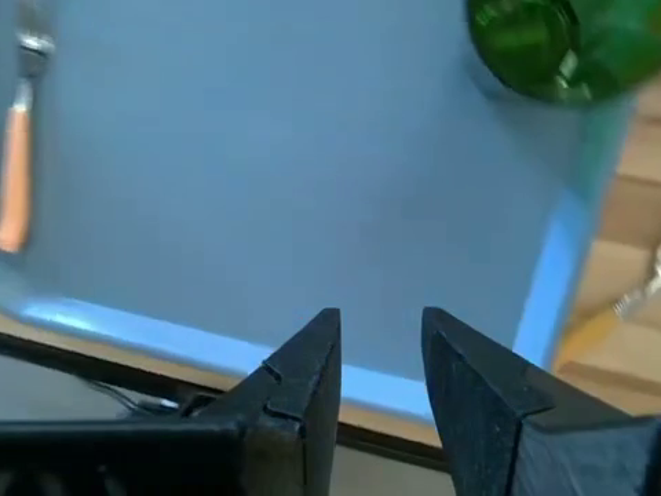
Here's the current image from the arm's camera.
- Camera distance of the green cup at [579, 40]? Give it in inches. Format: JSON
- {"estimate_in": 7.0}
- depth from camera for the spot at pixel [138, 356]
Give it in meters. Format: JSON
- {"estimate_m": 0.372}
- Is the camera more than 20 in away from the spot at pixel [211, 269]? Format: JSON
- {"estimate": false}
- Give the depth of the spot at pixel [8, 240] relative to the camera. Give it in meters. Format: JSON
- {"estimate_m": 0.362}
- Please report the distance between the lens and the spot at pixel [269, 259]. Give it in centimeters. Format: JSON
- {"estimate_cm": 33.3}
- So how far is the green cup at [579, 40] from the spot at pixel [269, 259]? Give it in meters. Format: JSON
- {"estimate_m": 0.233}
